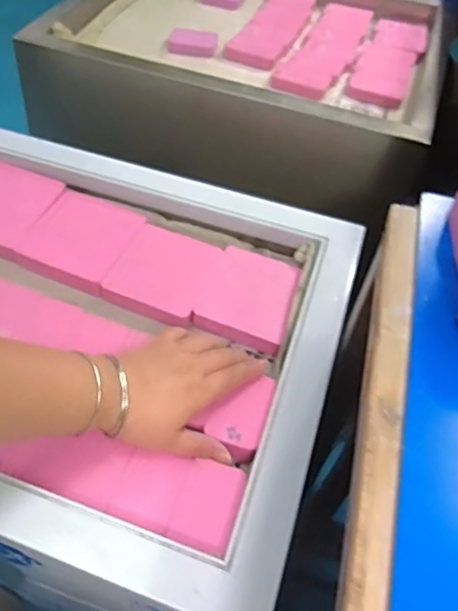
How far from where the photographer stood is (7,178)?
60.5 centimetres

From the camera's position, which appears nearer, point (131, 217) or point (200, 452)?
point (200, 452)

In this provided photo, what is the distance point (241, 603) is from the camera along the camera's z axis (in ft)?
1.145

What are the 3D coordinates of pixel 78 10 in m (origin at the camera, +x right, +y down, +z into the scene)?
(-0.207, -0.404, 0.757)

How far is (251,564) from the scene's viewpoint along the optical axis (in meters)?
0.366

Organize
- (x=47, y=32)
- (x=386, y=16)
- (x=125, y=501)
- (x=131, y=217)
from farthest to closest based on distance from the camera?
1. (x=386, y=16)
2. (x=47, y=32)
3. (x=131, y=217)
4. (x=125, y=501)

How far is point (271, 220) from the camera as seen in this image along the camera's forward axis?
23.34 inches

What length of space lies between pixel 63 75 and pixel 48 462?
52.1 centimetres

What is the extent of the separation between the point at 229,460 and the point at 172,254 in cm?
22.5

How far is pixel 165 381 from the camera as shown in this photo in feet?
1.412

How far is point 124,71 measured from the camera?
689 millimetres

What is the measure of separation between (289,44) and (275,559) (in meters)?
0.667

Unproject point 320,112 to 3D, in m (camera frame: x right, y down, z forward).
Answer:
(0.100, -0.212, 0.630)

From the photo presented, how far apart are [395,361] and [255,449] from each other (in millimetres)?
170

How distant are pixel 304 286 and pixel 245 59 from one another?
14.96 inches

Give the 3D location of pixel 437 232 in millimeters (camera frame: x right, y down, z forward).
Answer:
(132, -47, 370)

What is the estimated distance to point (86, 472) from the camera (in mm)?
419

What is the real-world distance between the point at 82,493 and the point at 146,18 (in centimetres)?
68.2

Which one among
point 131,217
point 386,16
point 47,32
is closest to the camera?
point 131,217

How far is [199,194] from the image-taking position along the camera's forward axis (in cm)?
60.3

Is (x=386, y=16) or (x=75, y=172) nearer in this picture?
(x=75, y=172)

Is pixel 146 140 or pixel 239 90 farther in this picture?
pixel 146 140

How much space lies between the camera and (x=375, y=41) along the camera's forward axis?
0.822m
